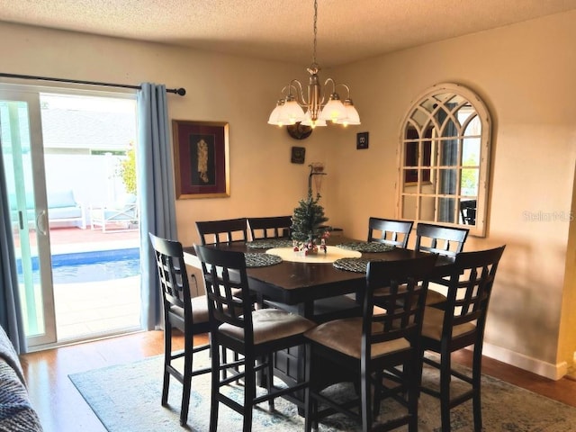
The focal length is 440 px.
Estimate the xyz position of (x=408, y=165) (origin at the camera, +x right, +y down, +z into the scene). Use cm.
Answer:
(108, -46, 396)

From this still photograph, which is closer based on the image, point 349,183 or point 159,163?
point 159,163

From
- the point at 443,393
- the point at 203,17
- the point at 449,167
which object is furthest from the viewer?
the point at 449,167

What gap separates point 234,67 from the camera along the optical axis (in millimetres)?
4125

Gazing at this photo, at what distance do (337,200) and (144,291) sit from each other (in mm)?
2156

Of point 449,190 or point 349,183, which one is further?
point 349,183

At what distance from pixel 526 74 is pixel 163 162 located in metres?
2.83

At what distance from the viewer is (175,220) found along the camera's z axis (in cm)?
381

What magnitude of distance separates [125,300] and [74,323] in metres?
0.84

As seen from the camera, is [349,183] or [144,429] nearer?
[144,429]

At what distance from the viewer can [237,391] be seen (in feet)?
9.28

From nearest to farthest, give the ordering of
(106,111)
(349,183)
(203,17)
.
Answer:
1. (203,17)
2. (349,183)
3. (106,111)

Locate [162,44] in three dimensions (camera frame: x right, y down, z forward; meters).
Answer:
(-1.06, -1.45, 3.73)

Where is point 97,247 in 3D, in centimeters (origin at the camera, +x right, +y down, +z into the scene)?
(-323, 53, 750)

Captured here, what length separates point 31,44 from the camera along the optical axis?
3.24 meters

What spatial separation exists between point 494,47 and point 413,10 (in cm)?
80

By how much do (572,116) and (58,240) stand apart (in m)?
8.01

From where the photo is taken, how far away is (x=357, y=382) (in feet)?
8.73

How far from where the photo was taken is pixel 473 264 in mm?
2109

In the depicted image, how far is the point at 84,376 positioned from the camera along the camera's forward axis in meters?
3.00

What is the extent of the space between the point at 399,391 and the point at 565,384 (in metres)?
1.41

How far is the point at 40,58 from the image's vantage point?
3279 millimetres

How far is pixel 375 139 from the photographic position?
13.9 feet
